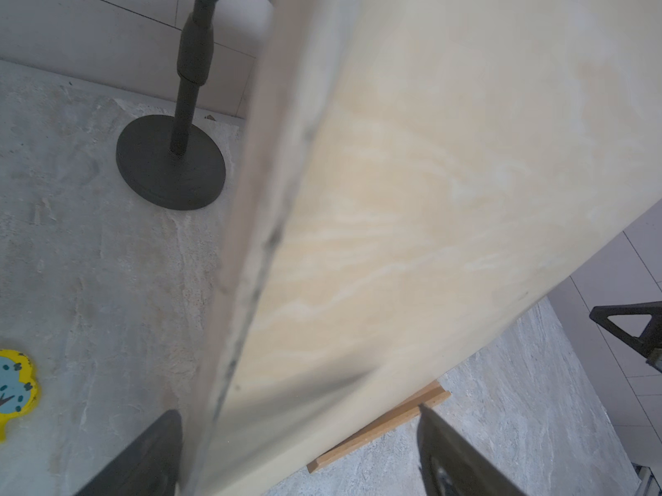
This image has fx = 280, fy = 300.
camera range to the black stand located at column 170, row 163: 289 mm
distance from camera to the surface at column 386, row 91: 39 mm
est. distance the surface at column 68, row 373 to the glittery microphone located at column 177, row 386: Not in this picture
